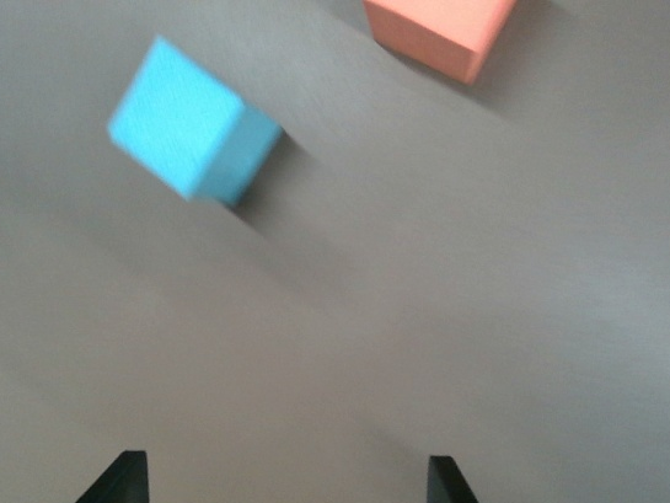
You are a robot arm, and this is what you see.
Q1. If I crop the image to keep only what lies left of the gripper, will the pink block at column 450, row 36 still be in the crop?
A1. no

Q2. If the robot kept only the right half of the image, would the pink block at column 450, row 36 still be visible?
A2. yes

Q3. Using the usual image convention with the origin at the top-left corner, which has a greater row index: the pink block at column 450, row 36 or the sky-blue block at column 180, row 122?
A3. the sky-blue block

